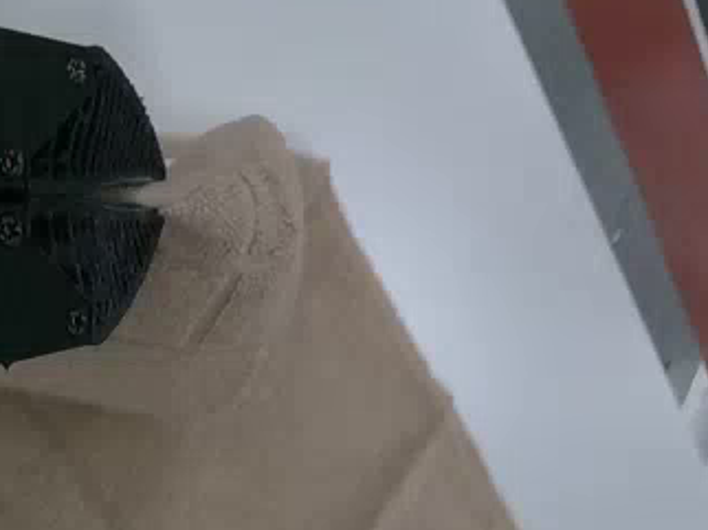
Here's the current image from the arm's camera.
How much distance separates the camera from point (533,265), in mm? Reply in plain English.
Around 499 mm.

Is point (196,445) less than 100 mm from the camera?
no

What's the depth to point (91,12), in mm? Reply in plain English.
Somewhere near 300 mm.

